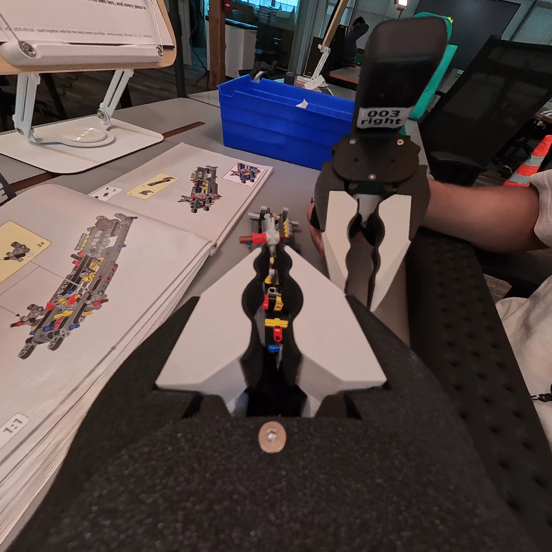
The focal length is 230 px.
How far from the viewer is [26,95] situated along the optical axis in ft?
1.00

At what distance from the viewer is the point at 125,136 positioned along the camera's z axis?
0.45 meters

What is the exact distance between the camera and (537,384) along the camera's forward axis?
8.96 inches

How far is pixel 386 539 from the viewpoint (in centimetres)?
3.8

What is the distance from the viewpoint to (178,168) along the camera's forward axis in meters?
0.40

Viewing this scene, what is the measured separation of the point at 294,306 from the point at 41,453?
178mm

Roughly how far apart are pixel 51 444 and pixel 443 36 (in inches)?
12.97

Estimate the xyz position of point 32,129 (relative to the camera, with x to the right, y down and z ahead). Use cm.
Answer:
(-37.5, -22.6, 35.6)

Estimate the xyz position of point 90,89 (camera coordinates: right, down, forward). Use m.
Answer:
(-2.112, -2.125, 2.639)

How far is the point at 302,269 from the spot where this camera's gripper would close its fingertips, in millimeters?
44

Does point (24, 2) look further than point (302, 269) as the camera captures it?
Yes

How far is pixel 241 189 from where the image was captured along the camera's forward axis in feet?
1.26

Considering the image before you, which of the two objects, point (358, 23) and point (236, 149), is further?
point (358, 23)

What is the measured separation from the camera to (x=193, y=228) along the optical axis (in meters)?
0.29

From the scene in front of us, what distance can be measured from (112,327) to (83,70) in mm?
347

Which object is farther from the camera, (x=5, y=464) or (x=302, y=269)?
(x=5, y=464)

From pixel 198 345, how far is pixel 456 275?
0.34 meters

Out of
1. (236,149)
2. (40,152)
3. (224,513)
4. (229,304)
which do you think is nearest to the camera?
(224,513)

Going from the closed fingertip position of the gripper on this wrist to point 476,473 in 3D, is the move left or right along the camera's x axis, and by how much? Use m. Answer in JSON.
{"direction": "right", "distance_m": 0.041}

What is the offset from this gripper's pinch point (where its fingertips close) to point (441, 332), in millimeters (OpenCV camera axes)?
(162, 70, 75)

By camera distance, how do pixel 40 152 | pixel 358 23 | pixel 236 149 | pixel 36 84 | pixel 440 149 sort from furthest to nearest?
pixel 358 23 → pixel 440 149 → pixel 236 149 → pixel 40 152 → pixel 36 84

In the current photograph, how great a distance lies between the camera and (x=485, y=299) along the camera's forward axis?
0.892 feet

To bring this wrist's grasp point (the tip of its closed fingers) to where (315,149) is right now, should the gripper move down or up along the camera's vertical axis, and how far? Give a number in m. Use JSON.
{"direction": "up", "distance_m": 0.242}

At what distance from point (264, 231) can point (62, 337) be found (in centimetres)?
18.2

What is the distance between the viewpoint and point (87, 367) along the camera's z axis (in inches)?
6.80

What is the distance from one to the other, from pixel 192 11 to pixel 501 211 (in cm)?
679.8

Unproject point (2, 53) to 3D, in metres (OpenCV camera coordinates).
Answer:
(-0.276, -0.225, 0.234)
